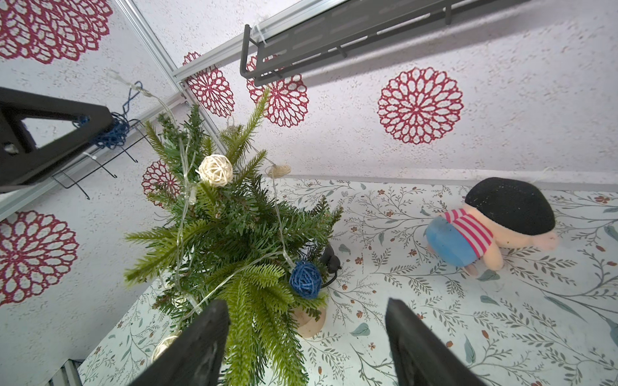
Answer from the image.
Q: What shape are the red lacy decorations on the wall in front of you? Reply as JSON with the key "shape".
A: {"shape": "round"}
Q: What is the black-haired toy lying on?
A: A white leaf-patterned surface
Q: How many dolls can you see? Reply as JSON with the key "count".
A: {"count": 1}
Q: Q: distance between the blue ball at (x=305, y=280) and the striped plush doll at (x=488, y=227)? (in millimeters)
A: 327 mm
